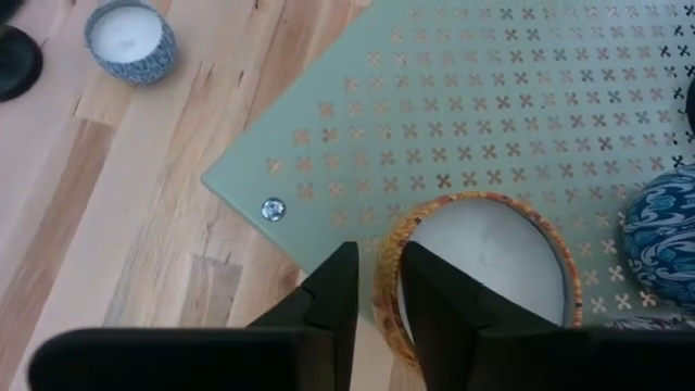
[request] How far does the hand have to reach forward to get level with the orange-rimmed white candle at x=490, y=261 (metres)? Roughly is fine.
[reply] 0.01 metres
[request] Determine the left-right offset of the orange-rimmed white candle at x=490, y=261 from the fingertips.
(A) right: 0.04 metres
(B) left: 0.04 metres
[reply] A
